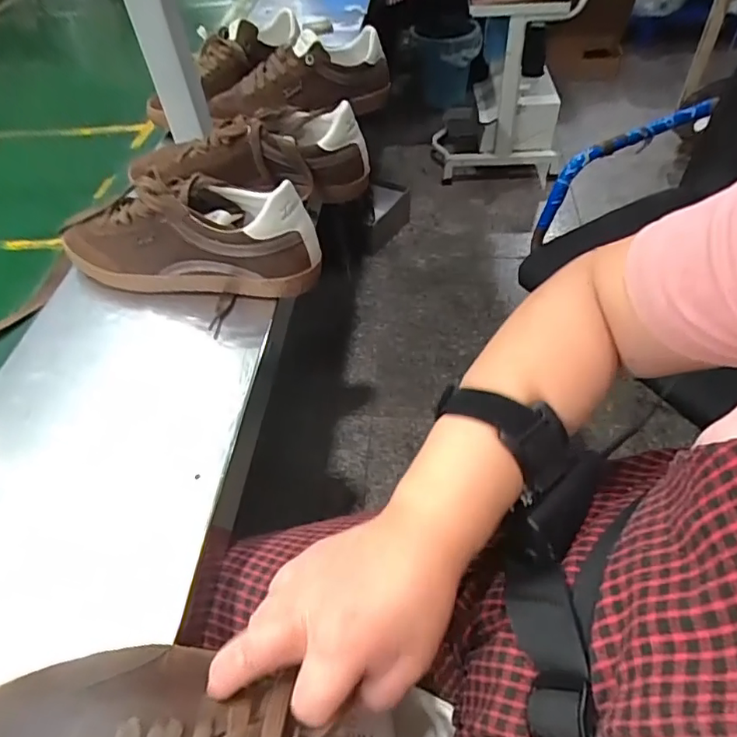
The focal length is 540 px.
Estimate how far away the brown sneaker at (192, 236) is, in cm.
51.7
